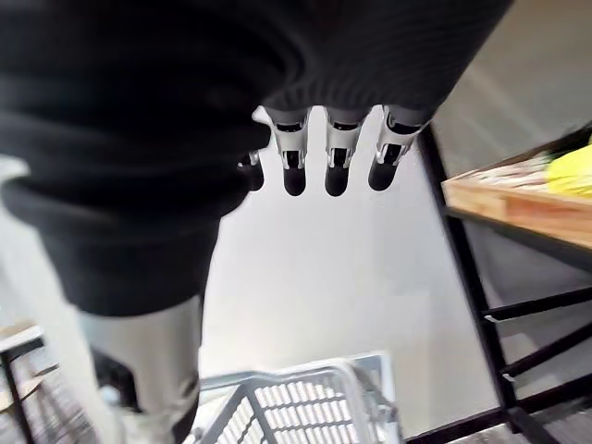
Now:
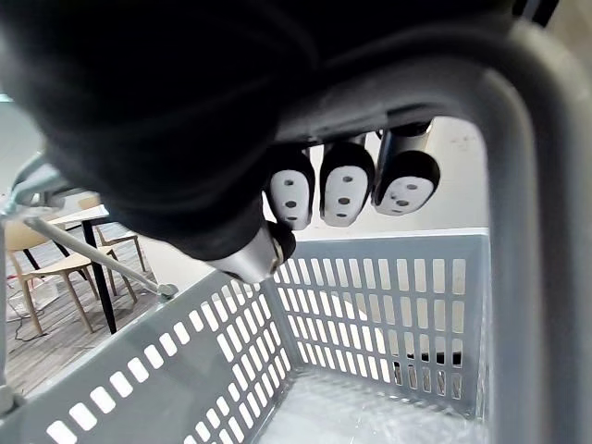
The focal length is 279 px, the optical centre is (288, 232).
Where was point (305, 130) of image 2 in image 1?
moved
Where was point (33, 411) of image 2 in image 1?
out of view
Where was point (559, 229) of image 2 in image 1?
moved
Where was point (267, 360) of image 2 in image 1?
out of view
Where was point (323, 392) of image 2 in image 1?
out of view
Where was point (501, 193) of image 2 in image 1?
moved
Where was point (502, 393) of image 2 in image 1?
moved
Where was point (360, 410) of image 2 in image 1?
out of view
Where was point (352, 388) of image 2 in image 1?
out of view
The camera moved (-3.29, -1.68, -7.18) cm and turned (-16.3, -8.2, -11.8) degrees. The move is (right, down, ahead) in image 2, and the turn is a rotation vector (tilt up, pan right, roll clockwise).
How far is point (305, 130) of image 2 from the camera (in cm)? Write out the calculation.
Same point in image 1: it moved, so can't triangulate
Depth ≈ 6.4 cm
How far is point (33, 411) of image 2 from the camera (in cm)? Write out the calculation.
Same point in image 1: out of view, so can't triangulate
Depth ≈ 15.3 cm
